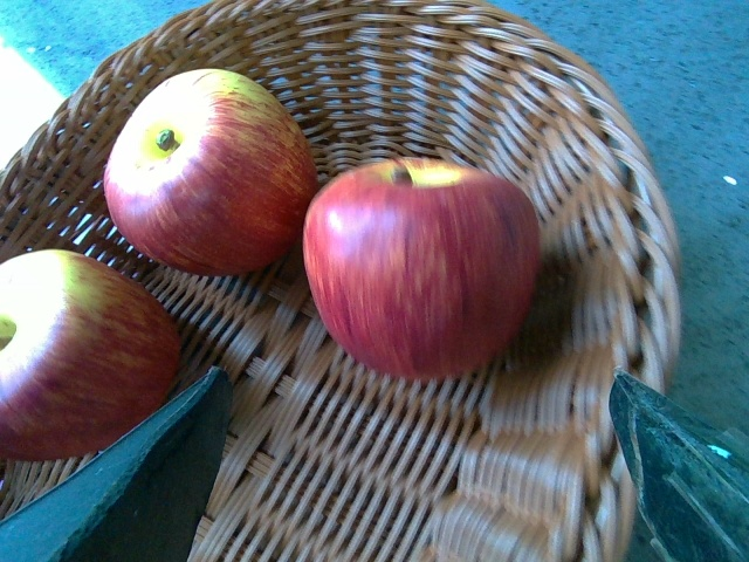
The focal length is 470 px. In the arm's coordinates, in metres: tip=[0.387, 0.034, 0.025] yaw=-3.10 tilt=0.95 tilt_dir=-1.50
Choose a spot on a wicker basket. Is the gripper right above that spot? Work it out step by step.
Wicker basket: at (352, 463)
Going straight down, the gripper lands at: (401, 432)
Offset right in the image ≈ -0.018 m
Offset up in the image ≈ -0.011 m
Image right, in the arm's axes = (cos(yaw), sin(yaw)) = (cos(-3.10), sin(-3.10)) = (-0.999, -0.042)
Image up, in the arm's axes = (-sin(yaw), cos(yaw)) = (0.042, -0.999)
Move = offset right * image right + offset up * image up = -0.018 * (-0.999, -0.042) + (-0.011) * (0.042, -0.999) = (0.018, 0.012) m
Target = tip + move = (0.387, 0.034) + (0.018, 0.012) = (0.405, 0.046) m
Length of the move = sqrt(0.018^2 + 0.012^2) = 0.022 m
Lined up (within 0.02 m)? 0.022 >= 0.02, so no
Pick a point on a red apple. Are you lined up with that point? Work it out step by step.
Red apple: at (423, 246)
Going straight down, the gripper lands at: (401, 432)
Offset right in the image ≈ 0.003 m
Offset up in the image ≈ 0.036 m
Image right, in the arm's axes = (cos(yaw), sin(yaw)) = (cos(-3.10), sin(-3.10)) = (-0.999, -0.042)
Image up, in the arm's axes = (-sin(yaw), cos(yaw)) = (0.042, -0.999)
Move = offset right * image right + offset up * image up = 0.003 * (-0.999, -0.042) + 0.036 * (0.042, -0.999) = (-0.001, -0.036) m
Target = tip + move = (0.387, 0.034) + (-0.001, -0.036) = (0.386, -0.002) m
Length of the move = sqrt((-0.001)^2 + (-0.036)^2) = 0.036 m
Lined up (within 0.02 m)? 0.036 >= 0.02, so no
